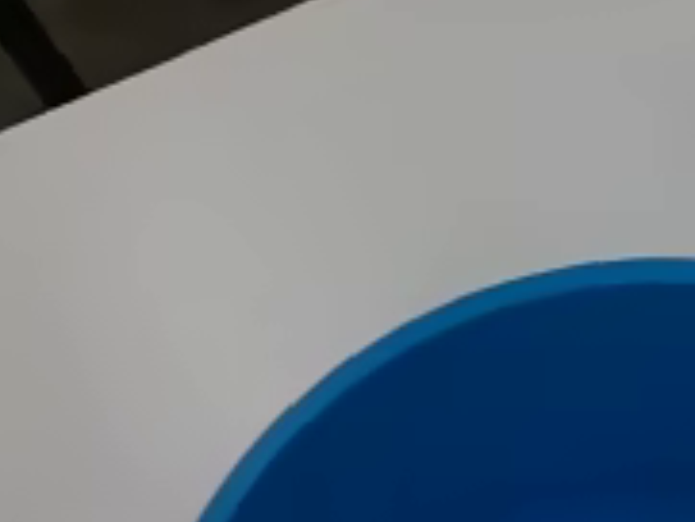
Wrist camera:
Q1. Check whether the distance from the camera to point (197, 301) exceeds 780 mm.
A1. no

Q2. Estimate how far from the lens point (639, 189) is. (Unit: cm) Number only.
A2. 37.7

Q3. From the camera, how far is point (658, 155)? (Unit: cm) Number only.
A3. 38.4

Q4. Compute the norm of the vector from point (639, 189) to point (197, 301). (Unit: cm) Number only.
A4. 15.8

